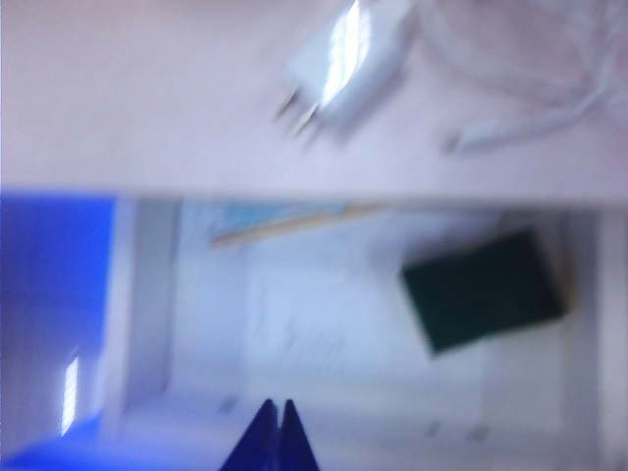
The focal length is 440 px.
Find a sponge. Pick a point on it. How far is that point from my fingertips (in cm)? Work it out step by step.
Where the fingertips would meet: pixel (277, 407), depth ≈ 9.6 cm
Sponge: pixel (483, 288), depth ≈ 33.9 cm
Ahead = object depth − fingertip depth = 33.9 − 9.6 = 24.3 cm
Right of the fingertips ≈ 13.3 cm
Down from the fingertips ≈ 0.4 cm
Distance = √(ahead² + right² + down²) = √(24.3² + 13.3² + 0.4²) = 27.7 cm
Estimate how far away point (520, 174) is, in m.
0.201
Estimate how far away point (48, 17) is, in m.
0.250
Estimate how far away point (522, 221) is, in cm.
35.6
